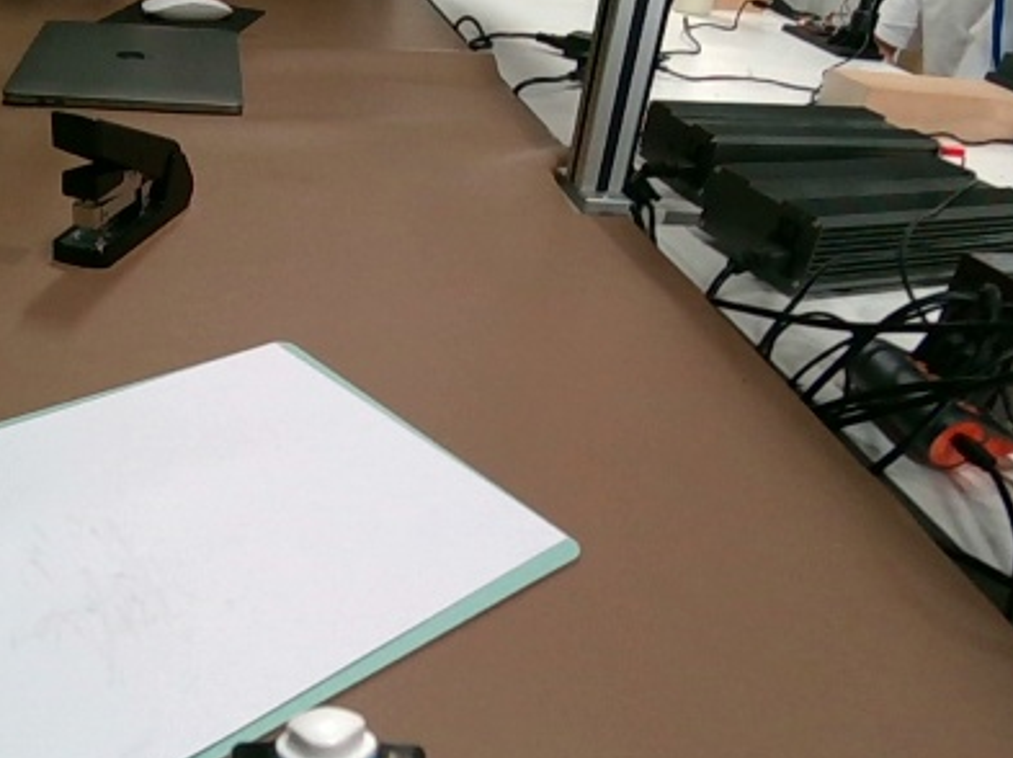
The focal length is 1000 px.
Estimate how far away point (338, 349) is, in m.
0.559
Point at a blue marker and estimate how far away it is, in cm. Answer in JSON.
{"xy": [326, 751], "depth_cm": 14.8}
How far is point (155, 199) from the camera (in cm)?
67.9
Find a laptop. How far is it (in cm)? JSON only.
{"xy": [78, 63], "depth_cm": 97.8}
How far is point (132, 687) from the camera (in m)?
0.339
